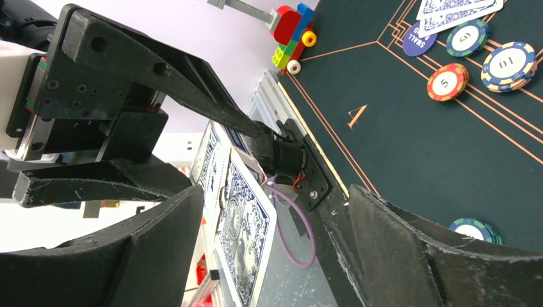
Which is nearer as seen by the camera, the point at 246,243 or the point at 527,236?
the point at 246,243

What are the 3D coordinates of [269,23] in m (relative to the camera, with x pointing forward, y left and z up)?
(0.530, 0.014, 0.257)

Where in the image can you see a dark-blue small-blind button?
[419,39]

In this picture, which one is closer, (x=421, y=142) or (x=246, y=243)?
(x=246, y=243)

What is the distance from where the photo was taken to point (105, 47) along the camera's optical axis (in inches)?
5.36

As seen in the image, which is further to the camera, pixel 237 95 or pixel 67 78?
pixel 237 95

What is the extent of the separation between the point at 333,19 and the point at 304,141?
235 millimetres

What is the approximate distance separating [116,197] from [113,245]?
0.446 feet

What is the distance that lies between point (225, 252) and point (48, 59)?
0.131m

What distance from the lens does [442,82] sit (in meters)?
0.311

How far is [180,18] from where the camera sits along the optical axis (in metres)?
0.575

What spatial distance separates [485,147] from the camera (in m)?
0.281

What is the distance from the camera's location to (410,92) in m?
0.363

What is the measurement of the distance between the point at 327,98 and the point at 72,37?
1.392ft

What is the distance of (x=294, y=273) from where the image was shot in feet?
1.667

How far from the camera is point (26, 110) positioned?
0.482ft

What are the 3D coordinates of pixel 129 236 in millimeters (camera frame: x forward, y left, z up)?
(78, 42, -23)

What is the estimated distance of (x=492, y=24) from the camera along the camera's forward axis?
0.955 feet
